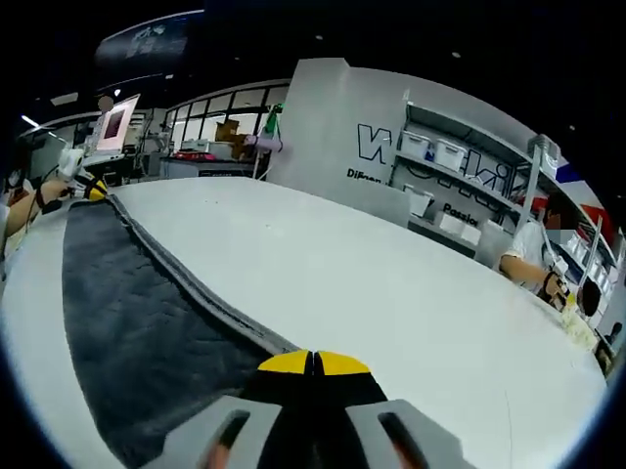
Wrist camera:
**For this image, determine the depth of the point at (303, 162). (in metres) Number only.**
2.506

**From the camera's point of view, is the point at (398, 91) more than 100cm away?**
Yep

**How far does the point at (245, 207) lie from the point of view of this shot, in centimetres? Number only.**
53.8

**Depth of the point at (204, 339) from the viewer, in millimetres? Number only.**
142

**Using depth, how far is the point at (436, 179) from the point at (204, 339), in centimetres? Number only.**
242.5

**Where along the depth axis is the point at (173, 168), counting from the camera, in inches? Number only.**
77.5

